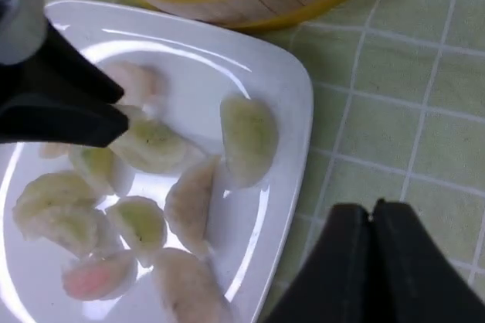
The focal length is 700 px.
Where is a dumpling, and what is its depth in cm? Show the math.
Pixel: (244, 113)
Edges: (246, 98), (255, 183)
Apparent span = √((255 − 246)² + (183 − 98)²) = 85 px
Real span ≈ 5.2 cm
Depth = focal length × real span / apparent span = 700 × 5.2 / 85 = 42.8 cm
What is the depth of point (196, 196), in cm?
42.3
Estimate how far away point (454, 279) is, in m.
0.089
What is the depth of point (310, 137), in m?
0.428
